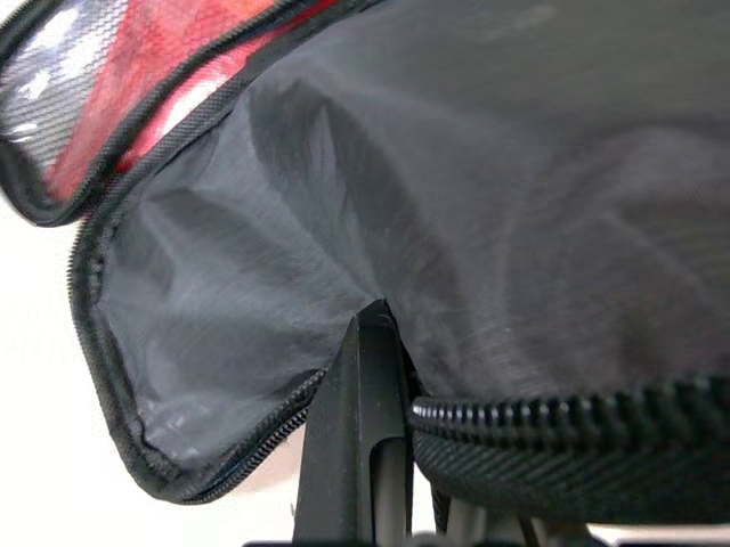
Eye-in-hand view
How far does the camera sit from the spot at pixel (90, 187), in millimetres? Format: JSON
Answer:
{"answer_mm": 150}
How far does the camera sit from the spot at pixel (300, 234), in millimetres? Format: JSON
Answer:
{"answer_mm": 119}
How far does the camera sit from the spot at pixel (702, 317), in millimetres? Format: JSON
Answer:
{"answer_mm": 79}
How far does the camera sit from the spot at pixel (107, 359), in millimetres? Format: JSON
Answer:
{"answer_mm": 130}
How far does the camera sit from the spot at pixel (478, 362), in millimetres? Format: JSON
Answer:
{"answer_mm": 74}
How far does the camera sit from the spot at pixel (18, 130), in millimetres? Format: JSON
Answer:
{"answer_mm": 162}
